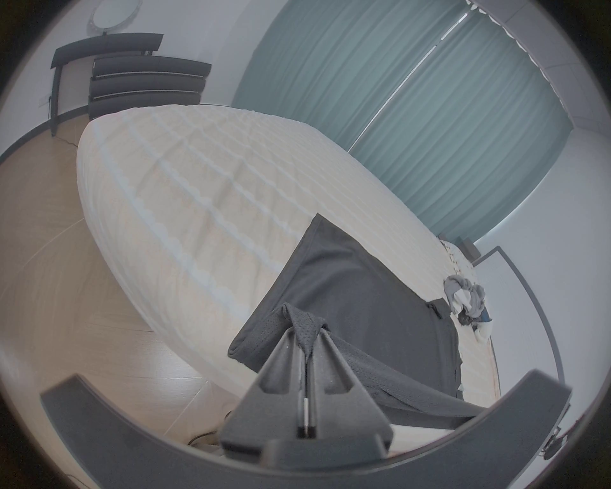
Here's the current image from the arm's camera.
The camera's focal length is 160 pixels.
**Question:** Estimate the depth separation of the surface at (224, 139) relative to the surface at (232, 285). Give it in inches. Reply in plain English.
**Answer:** Just about 6.7 inches.

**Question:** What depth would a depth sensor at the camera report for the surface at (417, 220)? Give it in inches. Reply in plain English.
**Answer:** Looks like 44.2 inches.

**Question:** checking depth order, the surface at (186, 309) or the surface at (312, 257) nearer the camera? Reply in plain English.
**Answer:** Pretty sure it's the surface at (186, 309).

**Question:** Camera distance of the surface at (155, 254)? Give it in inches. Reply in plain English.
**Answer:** 5.6 inches or so.

